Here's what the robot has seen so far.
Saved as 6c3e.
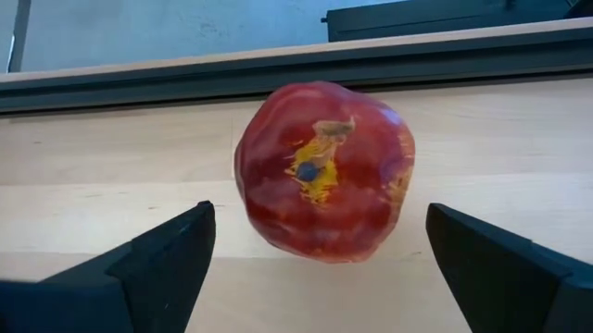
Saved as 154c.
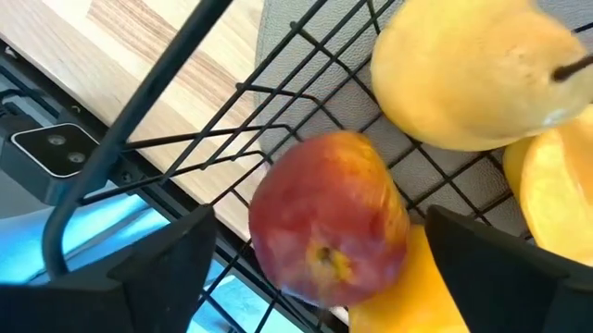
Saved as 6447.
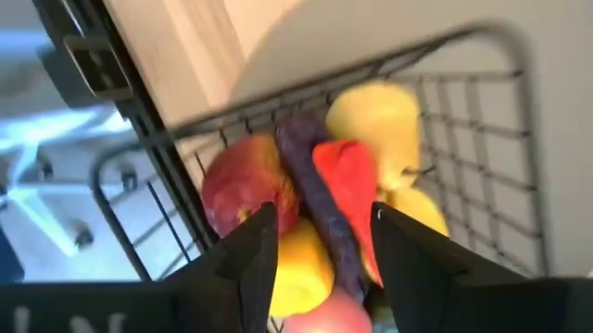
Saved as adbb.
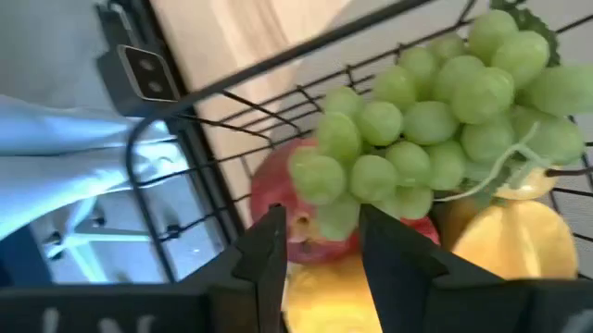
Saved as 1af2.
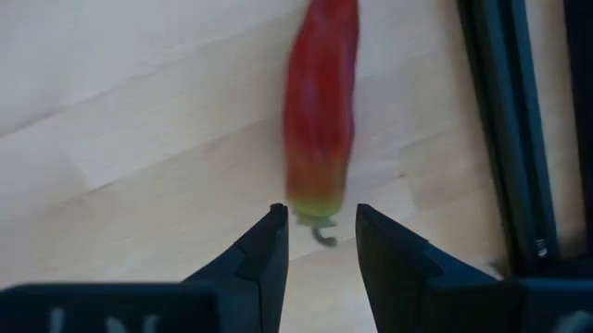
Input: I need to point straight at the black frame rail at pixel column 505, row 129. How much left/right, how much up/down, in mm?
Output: 107 right and 17 up
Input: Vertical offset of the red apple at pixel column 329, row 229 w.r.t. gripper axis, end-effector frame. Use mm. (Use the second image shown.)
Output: 3 down
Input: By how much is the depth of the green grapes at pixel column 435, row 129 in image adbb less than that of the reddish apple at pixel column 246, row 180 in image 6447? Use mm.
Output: 86
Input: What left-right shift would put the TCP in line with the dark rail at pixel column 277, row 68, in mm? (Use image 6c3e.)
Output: 21 left
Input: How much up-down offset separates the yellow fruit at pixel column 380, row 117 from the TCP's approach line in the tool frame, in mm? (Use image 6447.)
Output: 17 up
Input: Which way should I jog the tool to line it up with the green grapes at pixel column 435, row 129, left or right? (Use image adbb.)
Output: right
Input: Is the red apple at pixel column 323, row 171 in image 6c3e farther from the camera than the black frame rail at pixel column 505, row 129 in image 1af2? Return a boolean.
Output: false
